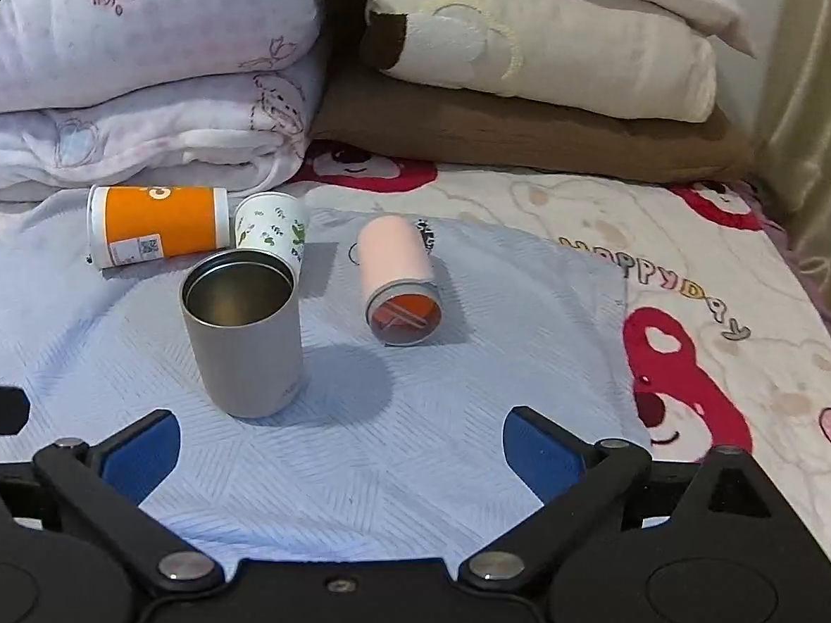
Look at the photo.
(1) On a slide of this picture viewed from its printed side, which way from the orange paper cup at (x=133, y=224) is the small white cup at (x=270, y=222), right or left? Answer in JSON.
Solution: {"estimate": "right"}
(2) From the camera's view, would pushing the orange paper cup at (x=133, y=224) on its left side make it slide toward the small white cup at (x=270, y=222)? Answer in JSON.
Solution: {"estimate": "yes"}
